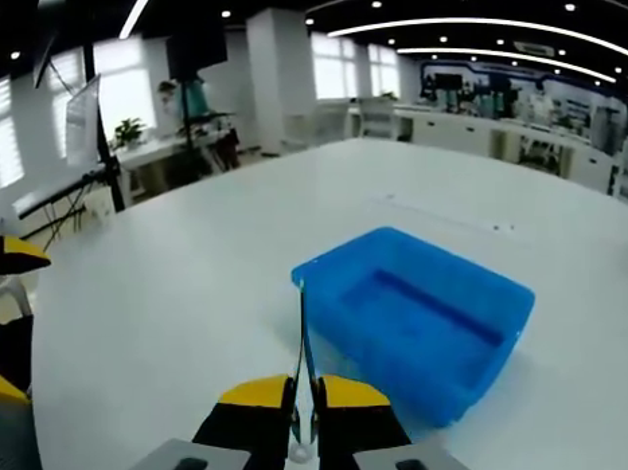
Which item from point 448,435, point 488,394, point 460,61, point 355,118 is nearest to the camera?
point 448,435

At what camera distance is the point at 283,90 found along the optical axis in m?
3.731

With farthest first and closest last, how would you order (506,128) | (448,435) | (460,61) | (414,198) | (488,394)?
(460,61) > (506,128) > (414,198) > (488,394) > (448,435)

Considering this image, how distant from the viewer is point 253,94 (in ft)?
14.539

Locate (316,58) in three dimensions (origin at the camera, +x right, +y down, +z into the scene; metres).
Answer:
(0.083, -3.309, 4.591)

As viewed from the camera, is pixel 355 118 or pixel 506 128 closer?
pixel 506 128

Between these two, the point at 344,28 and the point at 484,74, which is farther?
the point at 344,28

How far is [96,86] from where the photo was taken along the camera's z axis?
47.4cm

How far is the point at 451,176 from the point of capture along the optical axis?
608 millimetres

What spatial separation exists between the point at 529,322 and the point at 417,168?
0.536 m

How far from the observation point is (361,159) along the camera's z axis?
2.550ft

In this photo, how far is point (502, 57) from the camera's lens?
3.699 m

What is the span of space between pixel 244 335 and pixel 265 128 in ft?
14.487

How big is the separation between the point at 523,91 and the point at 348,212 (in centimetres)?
509.8

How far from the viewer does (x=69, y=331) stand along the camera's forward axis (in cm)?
22.4

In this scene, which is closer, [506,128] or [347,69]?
[506,128]

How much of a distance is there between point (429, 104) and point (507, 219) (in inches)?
214.00

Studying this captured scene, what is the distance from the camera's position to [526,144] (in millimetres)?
2981

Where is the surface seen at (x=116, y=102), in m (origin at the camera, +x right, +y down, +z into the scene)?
(-2.825, -1.948, 3.056)

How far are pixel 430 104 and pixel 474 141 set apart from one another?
10.807 feet

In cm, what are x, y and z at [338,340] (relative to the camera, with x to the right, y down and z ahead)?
(1.9, 8.0, 20.5)

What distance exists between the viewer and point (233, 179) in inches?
27.04

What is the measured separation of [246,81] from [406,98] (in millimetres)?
3354
